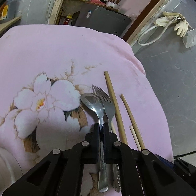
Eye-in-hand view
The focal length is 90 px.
Give the depth of the pink floral cloth @ (42, 60) relative to the camera.
[A] 13.6 cm
[B] 8.6 cm
A
distance camera the spot at pixel (47, 147)
[A] 8.1 cm
[B] 1.9 cm
[C] 3.9 cm
[D] 17.0 cm
A
In terms of distance to the camera, which is greater: the spot at pixel (169, 82) or the steel fork @ (107, 102)?
[A] the spot at pixel (169, 82)
[B] the steel fork @ (107, 102)
A
